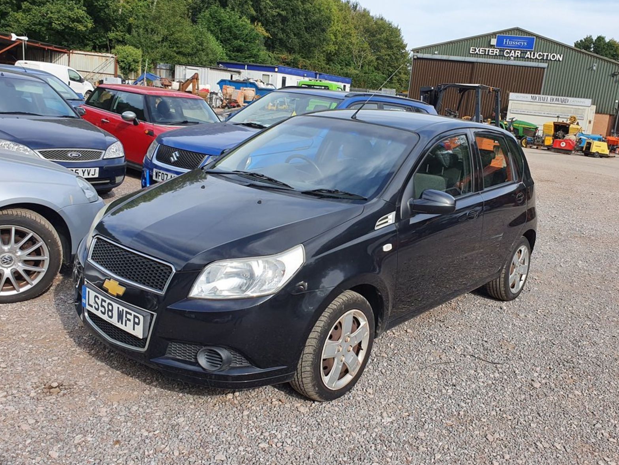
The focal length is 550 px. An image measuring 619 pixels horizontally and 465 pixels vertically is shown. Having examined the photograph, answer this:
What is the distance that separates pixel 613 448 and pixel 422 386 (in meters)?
1.11

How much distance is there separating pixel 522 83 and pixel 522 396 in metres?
40.2

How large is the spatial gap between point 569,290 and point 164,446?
4721 millimetres

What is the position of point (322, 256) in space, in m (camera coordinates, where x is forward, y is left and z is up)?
(2.99, -0.07, -0.13)

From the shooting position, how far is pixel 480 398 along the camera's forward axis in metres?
3.45

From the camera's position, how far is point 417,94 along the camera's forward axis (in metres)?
42.8

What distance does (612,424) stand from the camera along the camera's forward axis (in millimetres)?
3273

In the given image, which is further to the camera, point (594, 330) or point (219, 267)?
point (594, 330)

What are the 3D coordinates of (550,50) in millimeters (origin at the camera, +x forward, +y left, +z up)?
(38337, -17130, 12962)

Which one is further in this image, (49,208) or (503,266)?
(503,266)

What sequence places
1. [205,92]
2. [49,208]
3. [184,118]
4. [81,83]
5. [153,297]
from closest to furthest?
[49,208]
[153,297]
[184,118]
[81,83]
[205,92]

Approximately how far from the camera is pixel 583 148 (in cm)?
2808

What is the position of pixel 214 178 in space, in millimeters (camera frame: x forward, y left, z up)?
(3834, 653, 373)

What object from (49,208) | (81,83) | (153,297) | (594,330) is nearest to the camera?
(49,208)

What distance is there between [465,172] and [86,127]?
3.01m

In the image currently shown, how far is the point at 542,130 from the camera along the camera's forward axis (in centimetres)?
3240

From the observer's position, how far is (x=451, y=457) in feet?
9.29

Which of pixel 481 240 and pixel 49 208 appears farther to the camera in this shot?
pixel 481 240

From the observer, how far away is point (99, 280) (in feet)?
9.07

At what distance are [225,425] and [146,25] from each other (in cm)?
212

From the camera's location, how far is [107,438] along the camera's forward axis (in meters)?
2.30

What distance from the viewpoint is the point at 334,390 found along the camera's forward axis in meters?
3.21

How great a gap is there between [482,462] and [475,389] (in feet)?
2.52
